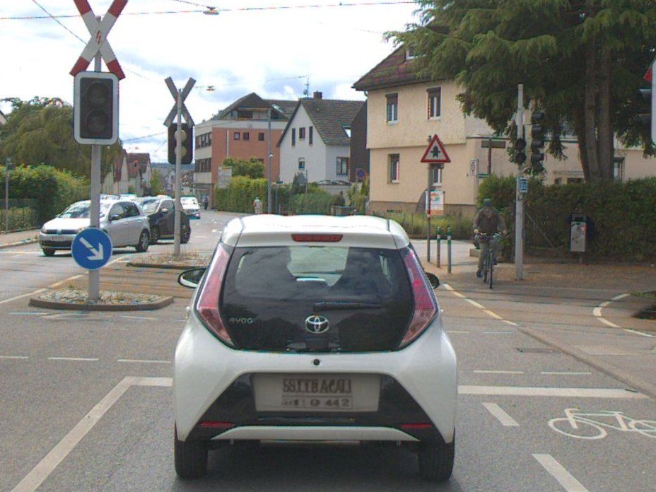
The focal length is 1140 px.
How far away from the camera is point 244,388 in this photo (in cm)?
607

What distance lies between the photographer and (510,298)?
21412mm

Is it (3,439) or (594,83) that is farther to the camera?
(594,83)

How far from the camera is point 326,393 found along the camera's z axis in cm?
612

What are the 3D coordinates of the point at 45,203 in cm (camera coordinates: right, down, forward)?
(-1347, -195, 5432)

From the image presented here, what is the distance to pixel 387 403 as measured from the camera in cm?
615

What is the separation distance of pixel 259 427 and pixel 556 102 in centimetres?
2131

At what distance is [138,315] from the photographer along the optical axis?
16.3 meters

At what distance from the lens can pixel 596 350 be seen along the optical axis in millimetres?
12983

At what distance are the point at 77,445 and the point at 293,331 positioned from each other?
6.73 ft

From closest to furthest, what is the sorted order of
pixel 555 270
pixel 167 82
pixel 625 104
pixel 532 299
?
pixel 532 299 → pixel 555 270 → pixel 167 82 → pixel 625 104

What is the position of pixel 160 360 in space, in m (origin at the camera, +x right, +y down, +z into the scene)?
(-1.69, 1.09, 11.54)

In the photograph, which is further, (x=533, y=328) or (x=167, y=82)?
(x=167, y=82)

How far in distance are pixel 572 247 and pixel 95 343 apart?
57.3ft

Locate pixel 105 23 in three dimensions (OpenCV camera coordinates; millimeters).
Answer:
(-3265, -3110, 16638)

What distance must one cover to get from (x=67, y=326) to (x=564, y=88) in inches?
705

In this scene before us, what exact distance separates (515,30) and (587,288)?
5.90m

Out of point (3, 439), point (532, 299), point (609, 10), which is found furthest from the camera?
point (609, 10)

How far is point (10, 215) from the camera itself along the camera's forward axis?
4510 cm

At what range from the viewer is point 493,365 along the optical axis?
12.0 meters

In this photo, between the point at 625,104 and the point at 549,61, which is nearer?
the point at 549,61

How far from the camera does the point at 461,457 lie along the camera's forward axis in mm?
6290

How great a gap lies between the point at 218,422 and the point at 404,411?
3.26 feet
